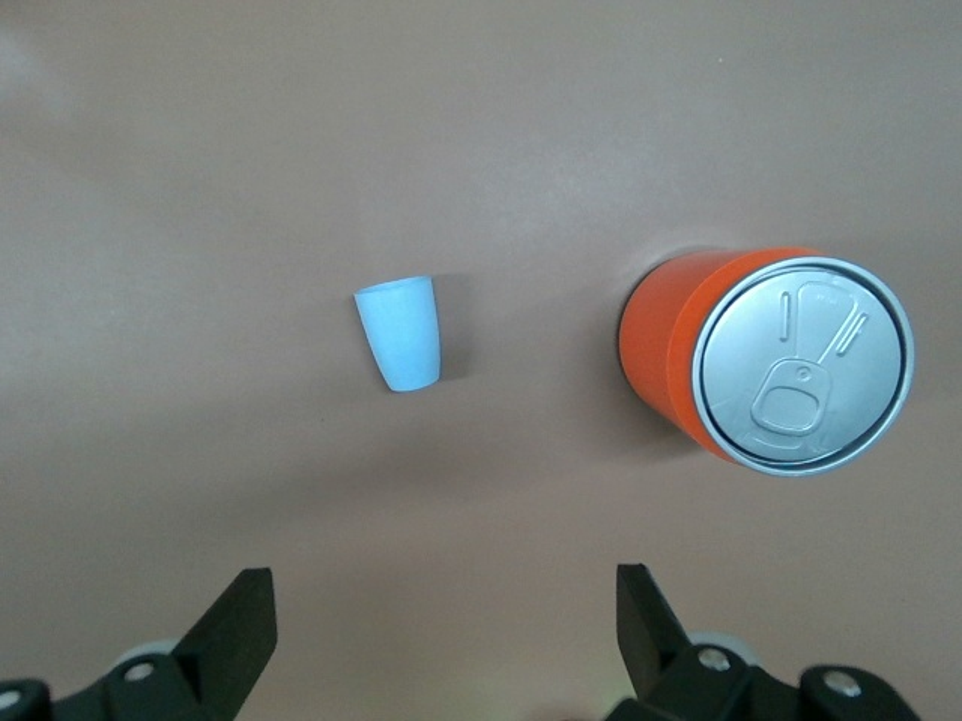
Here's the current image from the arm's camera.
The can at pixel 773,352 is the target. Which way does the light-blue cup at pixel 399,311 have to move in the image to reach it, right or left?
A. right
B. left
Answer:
A.
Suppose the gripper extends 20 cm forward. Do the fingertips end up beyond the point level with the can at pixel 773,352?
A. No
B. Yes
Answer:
A.
